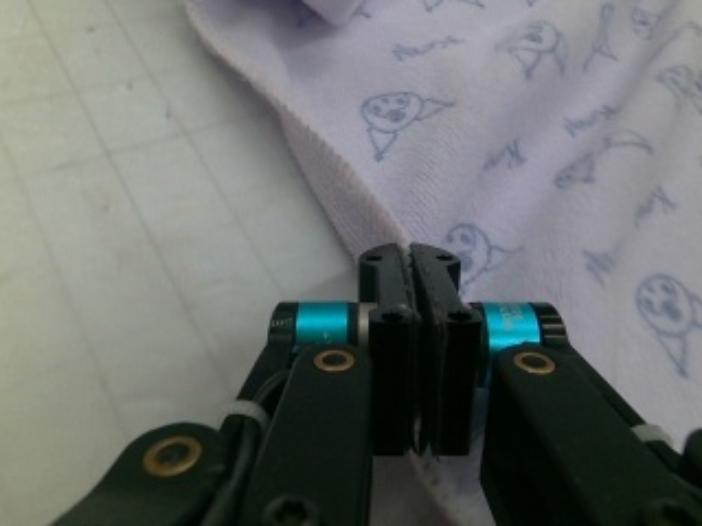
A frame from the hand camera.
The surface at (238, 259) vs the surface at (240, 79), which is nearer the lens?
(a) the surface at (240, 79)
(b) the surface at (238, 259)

b

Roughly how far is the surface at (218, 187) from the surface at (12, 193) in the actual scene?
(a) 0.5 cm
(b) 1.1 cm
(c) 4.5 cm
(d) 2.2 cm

c

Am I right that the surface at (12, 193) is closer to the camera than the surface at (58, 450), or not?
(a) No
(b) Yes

a

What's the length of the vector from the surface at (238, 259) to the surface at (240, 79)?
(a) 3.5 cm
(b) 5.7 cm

b

